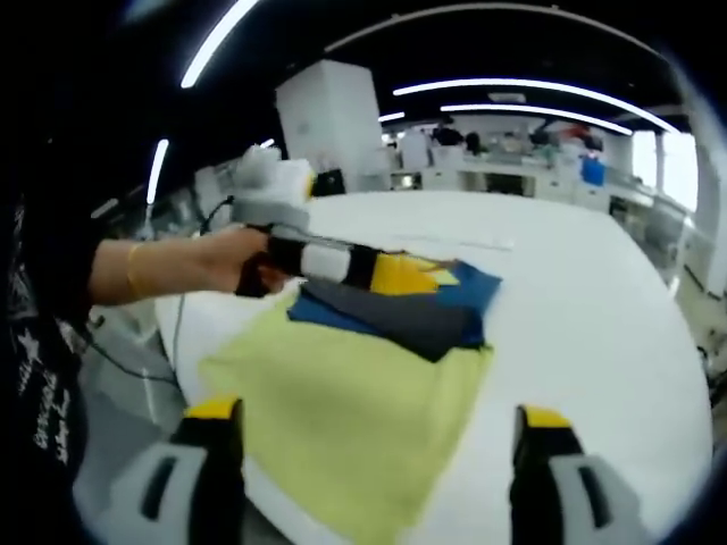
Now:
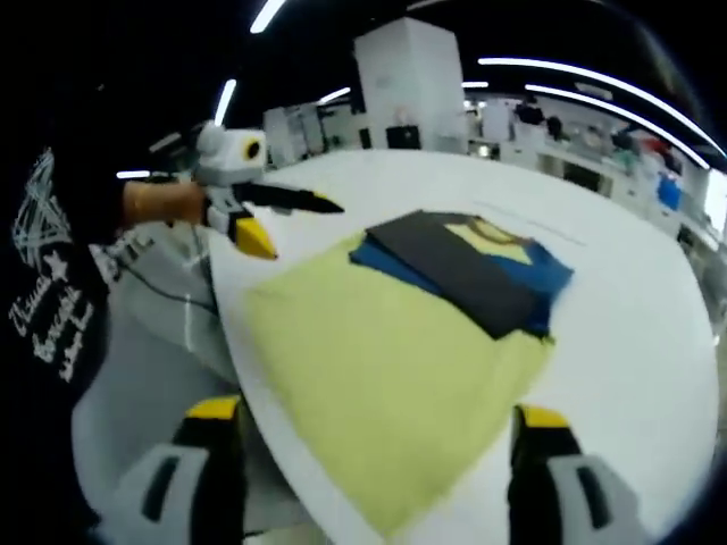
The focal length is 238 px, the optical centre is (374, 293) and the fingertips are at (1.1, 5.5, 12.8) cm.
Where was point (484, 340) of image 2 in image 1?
[423, 365]
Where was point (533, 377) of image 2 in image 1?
[476, 388]
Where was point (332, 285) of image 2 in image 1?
[276, 343]
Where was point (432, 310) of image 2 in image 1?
[370, 349]
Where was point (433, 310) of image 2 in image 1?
[371, 349]
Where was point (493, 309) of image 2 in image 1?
[427, 335]
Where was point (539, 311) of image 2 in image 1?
[471, 325]
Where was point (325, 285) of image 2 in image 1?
[270, 345]
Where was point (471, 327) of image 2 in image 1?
[409, 356]
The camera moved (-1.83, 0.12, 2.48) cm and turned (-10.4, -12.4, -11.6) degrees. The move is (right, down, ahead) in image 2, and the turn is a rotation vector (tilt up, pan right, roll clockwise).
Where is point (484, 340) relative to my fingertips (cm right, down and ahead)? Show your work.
Same point in image 1: (423, 365)
Lens distortion: too large to triangulate
Depth by eye ≈ 22.9 cm
Right of the camera ≈ 11.6 cm
Down from the camera ≈ 4.9 cm
Offset = (right, down, depth) - fingertips = (11.6, 4.9, 22.9) - (1.1, 5.5, 12.8) = (10.5, -0.6, 10.1) cm
Is that point where the fingertips would close? no
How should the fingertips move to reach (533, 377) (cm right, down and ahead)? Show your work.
Same point in image 1: (476, 388)
Lens distortion: too large to triangulate
Depth by eye ≈ 18.4 cm
Right of the camera ≈ 15.5 cm
Down from the camera ≈ 8.2 cm
Offset = (right, down, depth) - fingertips = (15.5, 8.2, 18.4) - (1.1, 5.5, 12.8) = (14.4, 2.7, 5.6) cm
Is that point where the fingertips would close? no
